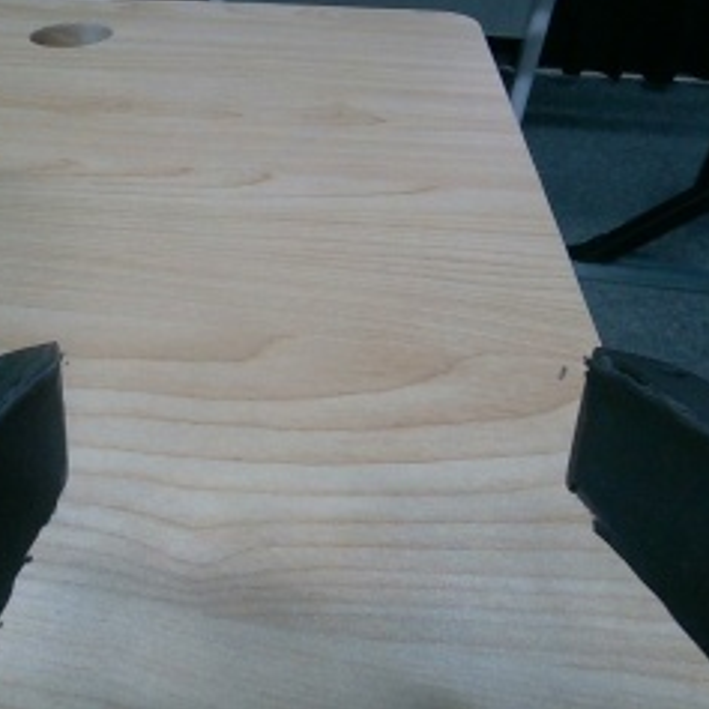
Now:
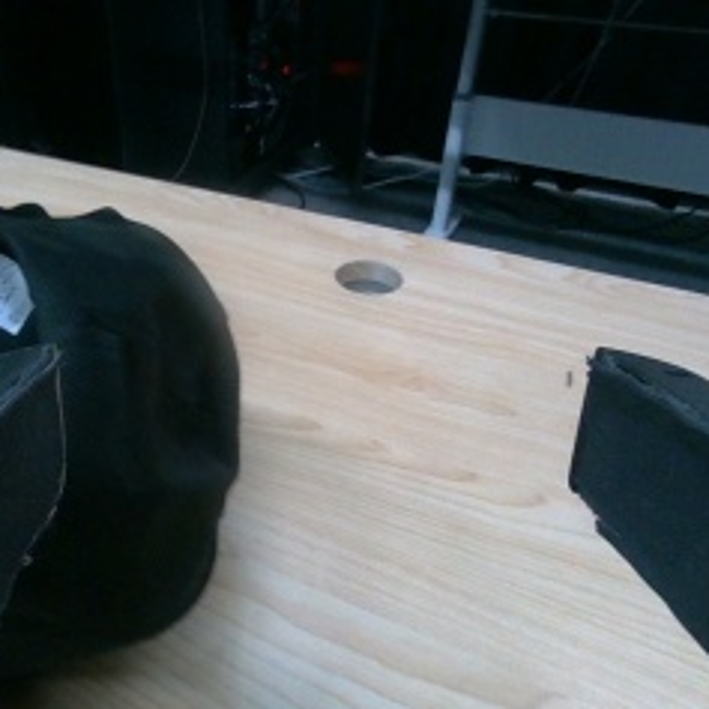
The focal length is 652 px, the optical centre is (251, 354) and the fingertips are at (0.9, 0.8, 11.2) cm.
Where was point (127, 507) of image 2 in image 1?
out of view
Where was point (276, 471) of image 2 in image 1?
out of view
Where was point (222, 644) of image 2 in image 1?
out of view
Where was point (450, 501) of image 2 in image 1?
[157, 194]
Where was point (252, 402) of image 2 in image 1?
out of view
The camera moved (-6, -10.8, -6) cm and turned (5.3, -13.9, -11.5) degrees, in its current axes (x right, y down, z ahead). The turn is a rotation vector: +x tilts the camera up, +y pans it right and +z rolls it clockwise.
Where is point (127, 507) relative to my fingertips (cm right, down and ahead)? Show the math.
Same point in image 1: out of view, so can't triangulate
Estimated depth ≈ 18.3 cm
Right of the camera = (x - centre x) * depth / focal length = (127 - 251) * 18.3 / 652 = -3.5 cm
Down from the camera = (y - centre y) * depth / focal length = (507 - 354) * 18.3 / 652 = 4.3 cm
From the fingertips = (right, down, depth) - fingertips = (-3.5, 4.3, 18.3) - (0.9, 0.8, 11.2) = (-4.4, 3.5, 7.1) cm
Between the fingers? no
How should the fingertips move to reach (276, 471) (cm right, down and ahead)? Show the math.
Same point in image 1: out of view, so can't triangulate
Estimated depth ≈ 32.7 cm
Right of the camera = (x - centre x) * depth / focal length = (276 - 251) * 32.7 / 652 = 1.3 cm
Down from the camera = (y - centre y) * depth / focal length = (471 - 354) * 32.7 / 652 = 5.9 cm
From the fingertips = (right, down, depth) - fingertips = (1.3, 5.9, 32.7) - (0.9, 0.8, 11.2) = (0.4, 5.1, 21.5) cm
Between the fingers? no
